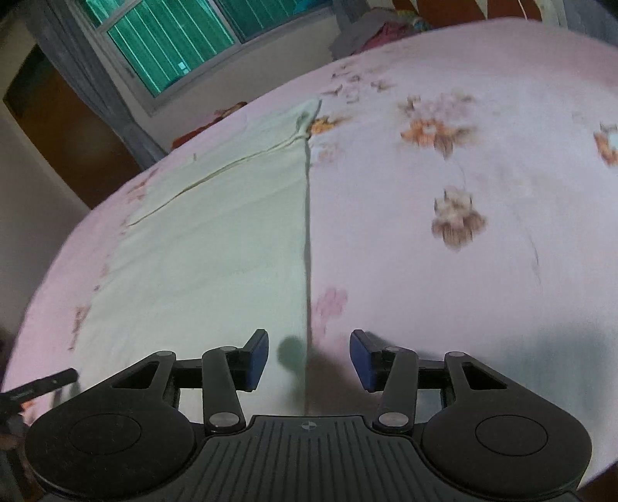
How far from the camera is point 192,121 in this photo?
1.831 m

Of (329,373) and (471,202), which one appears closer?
(329,373)

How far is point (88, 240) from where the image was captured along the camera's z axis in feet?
2.070

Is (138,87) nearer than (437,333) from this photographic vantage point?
No

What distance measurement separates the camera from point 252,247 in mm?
263

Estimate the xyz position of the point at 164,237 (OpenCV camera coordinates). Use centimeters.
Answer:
(-20.9, -4.5, 37.5)

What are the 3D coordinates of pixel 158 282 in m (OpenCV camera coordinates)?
(-0.182, 0.016, 0.311)

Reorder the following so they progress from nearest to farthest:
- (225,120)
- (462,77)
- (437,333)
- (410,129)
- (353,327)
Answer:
(437,333), (353,327), (410,129), (462,77), (225,120)

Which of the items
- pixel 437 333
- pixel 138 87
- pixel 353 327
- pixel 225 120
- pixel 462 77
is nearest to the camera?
pixel 437 333

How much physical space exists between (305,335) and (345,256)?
0.065 metres

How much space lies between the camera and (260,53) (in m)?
1.547

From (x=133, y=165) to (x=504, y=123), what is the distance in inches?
98.44

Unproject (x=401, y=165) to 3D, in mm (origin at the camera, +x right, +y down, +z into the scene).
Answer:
(84, -94, 242)

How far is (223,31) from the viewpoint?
1.424m

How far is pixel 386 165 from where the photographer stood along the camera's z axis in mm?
251

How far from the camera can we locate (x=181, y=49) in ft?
4.811

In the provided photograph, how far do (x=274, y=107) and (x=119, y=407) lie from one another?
23.68 inches

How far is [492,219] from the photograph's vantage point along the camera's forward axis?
168 mm

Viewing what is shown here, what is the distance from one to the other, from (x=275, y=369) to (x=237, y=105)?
64.96 inches

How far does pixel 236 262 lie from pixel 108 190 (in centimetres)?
260.4

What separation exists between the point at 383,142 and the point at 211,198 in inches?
9.38

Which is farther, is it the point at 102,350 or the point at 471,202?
the point at 102,350

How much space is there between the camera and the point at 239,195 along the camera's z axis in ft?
1.111
